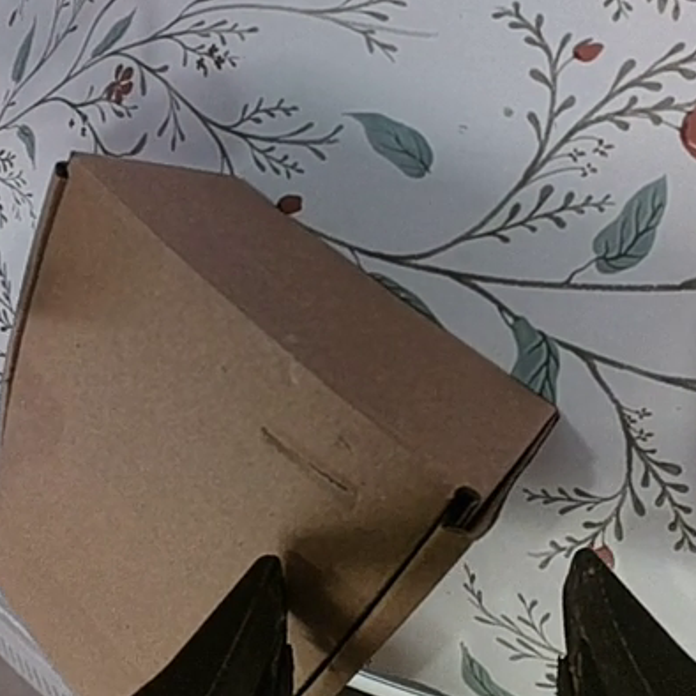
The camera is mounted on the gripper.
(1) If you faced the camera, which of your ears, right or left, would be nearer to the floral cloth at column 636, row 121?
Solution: Left
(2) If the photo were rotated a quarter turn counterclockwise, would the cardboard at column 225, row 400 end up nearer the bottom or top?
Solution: Bottom
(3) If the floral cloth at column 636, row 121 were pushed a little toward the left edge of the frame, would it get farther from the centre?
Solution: No
